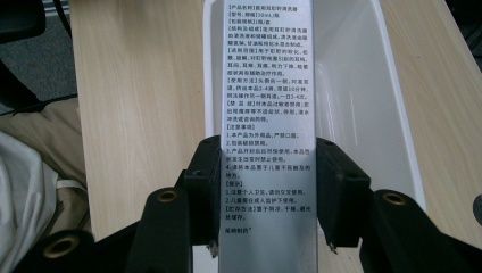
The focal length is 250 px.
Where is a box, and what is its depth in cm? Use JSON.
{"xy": [267, 114], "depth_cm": 9.1}
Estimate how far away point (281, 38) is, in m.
0.095
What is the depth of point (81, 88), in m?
0.353
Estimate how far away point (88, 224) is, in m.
0.407
